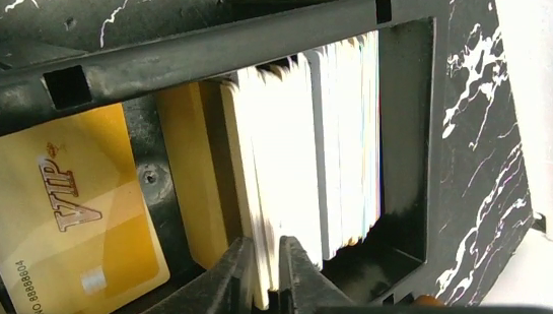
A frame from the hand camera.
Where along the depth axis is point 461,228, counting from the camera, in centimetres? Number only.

37.0

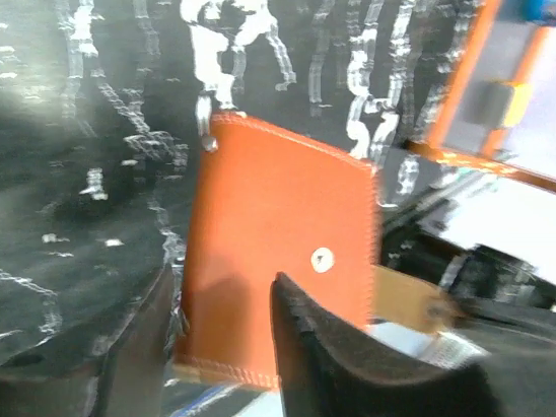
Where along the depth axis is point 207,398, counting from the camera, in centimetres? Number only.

34.4

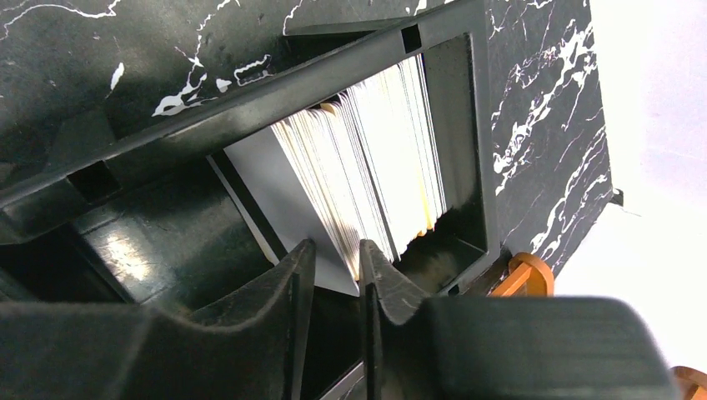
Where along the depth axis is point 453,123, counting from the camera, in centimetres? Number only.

14.7

